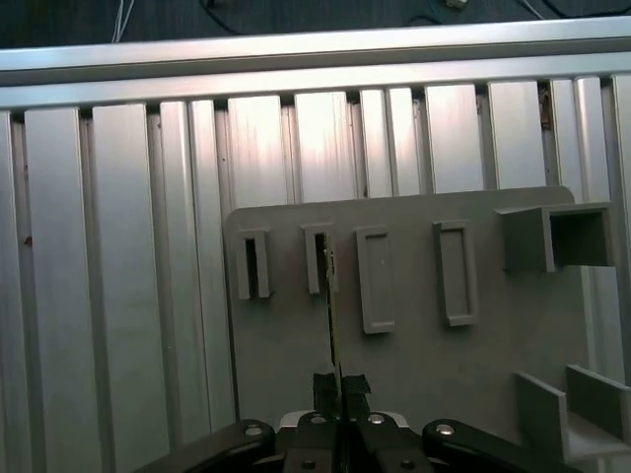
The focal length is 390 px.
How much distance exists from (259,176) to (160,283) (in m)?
0.09

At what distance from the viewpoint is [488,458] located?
0.09m

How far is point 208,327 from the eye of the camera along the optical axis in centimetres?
22.8

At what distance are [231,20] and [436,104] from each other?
1.02 meters

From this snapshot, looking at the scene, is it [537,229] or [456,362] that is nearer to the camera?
[537,229]

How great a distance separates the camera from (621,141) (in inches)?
9.45

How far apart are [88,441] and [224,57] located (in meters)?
0.24

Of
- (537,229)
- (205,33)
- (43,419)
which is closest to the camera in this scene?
(537,229)

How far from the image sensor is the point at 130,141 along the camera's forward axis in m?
0.23

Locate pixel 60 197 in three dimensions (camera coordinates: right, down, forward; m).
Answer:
(-0.148, -0.026, 0.227)

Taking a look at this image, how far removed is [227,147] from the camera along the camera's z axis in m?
0.23

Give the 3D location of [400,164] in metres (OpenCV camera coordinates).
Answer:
(0.052, -0.047, 0.234)

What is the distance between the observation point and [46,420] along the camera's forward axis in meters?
0.22

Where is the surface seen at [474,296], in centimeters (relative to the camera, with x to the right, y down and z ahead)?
(8.9, 3.0, 21.5)

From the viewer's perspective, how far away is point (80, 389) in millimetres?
224

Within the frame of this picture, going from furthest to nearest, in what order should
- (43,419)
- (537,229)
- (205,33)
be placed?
1. (205,33)
2. (43,419)
3. (537,229)

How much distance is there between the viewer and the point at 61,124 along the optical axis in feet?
0.75

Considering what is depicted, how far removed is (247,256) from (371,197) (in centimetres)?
8.2

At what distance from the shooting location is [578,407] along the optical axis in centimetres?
22.0

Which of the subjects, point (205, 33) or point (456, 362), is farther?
point (205, 33)

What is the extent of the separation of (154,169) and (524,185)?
22.3 centimetres

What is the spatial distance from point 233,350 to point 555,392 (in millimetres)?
171
